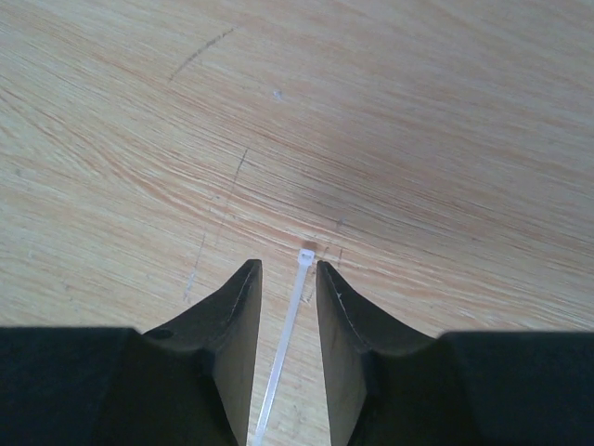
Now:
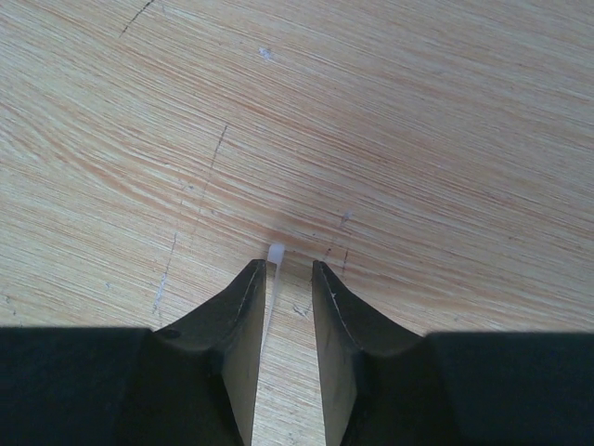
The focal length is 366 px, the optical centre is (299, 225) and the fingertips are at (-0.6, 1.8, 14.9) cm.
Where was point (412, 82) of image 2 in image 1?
[390, 116]
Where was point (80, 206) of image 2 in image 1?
[129, 212]
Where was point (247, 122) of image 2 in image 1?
[263, 147]
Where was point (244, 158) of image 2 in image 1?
[260, 174]
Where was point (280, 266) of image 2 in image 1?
[288, 261]
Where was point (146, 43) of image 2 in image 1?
[186, 87]
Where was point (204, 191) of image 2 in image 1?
[228, 201]
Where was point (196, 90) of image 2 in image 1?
[224, 122]
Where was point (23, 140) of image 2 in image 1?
[88, 160]
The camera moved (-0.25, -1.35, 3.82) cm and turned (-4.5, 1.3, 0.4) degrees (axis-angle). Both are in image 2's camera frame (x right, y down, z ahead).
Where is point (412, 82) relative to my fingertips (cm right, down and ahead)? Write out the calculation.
Same point in image 1: (390, 116)
Lens distortion: small
Without the rotation = (390, 116) rotated by (4.5, -1.3, -0.4) degrees = (383, 84)
Disparity in x = 383 − 412 = -29 px
Pixels from centre = 383 − 299 = 84 px
Depth = (focal length × move right − pixels from centre × move ahead) / disparity = (366 × (-0.25) − 84 × 3.82) / (-29) = (-91.5 − 320.88) / (-29) = -412.38 / (-29) = 14.2 cm
Right of the camera = (x − centre x) × depth / focal length = (412 − 299) × 14.2 / 366 = 4.4 cm
Down from the camera = (y − centre y) × depth / focal length = (82 − 225) × 14.2 / 366 = -5.5 cm
Offset = (right, down, depth) − fingertips = (4.4, -5.5, 14.2) − (-0.6, 1.8, 14.9) = (5.0, -7.3, -0.7) cm
Would the fingertips close on that exact spot? no
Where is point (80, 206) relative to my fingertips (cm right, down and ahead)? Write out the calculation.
Same point in image 1: (129, 212)
Lens distortion: small
Without the rotation = (129, 212) rotated by (4.5, -1.3, -0.4) degrees = (118, 184)
Disparity in x = 118 − 80 = 38 px
Pixels from centre = 118 − 299 = -181 px
Depth = (focal length × move right − pixels from centre × move ahead) / disparity = (366 × (-0.25) − (-181) × 3.82) / 38 = (-91.5 − (-691.42)) / 38 = 599.92 / 38 = 15.8 cm
Right of the camera = (x − centre x) × depth / focal length = (80 − 299) × 15.8 / 366 = -9.5 cm
Down from the camera = (y − centre y) × depth / focal length = (206 − 225) × 15.8 / 366 = -0.8 cm
Offset = (right, down, depth) − fingertips = (-9.5, -0.8, 15.8) − (-0.6, 1.8, 14.9) = (-8.9, -2.6, 0.9) cm
Would the fingertips close on that exact spot? no
